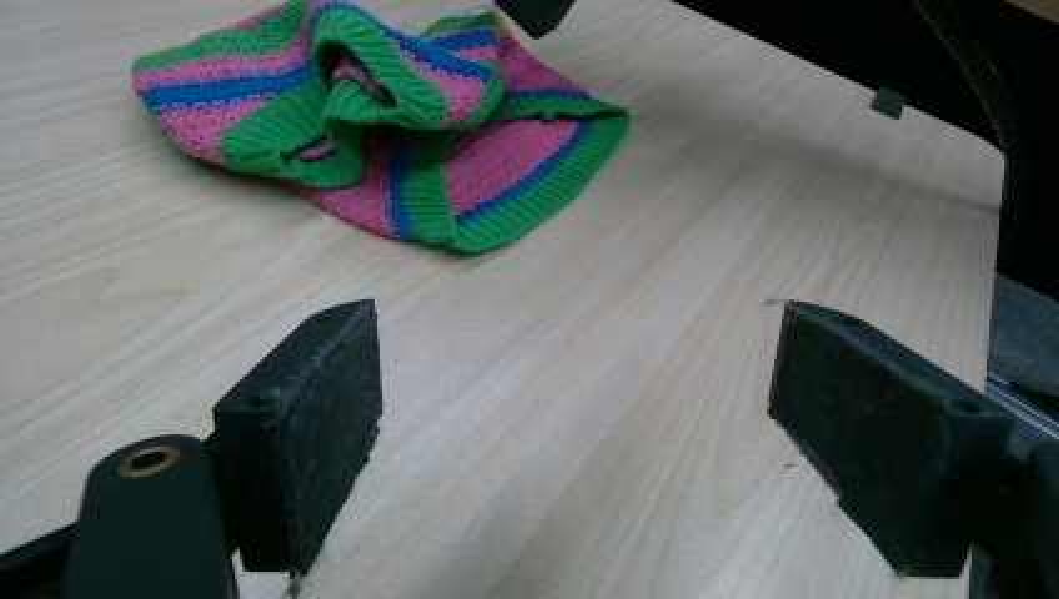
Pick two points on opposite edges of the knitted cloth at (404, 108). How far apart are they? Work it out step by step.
Real size ~ 16.9 cm
Edges: (219, 31), (582, 184)
Apparent size = sqrt((582 - 219)**2 + (184 - 31)**2) = 394 px
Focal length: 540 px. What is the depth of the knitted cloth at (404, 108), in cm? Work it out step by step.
Distance = focal length * real size / apparent size = 540 * 16.9 / 394 = 23.2 cm
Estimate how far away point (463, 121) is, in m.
0.199
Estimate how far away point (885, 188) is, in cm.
31.0
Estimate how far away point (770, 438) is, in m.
0.176
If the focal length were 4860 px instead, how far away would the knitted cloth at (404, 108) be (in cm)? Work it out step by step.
Distance = focal length * real size / apparent size = 4860 * 16.9 / 394 = 208.5 cm
